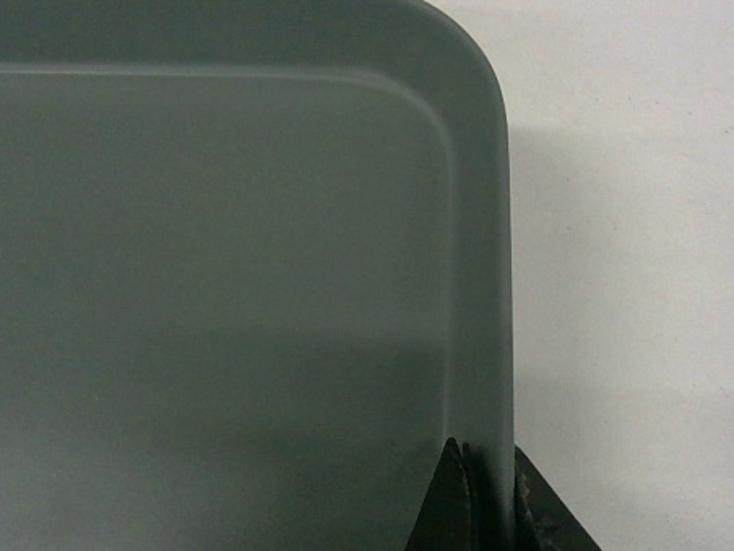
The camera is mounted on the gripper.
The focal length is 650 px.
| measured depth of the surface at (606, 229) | 15.0 centimeters |
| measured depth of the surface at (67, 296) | 12.6 centimeters |
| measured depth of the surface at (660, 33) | 18.8 centimeters |
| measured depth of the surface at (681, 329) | 13.5 centimeters |
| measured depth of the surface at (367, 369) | 11.4 centimeters |
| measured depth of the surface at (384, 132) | 13.9 centimeters |
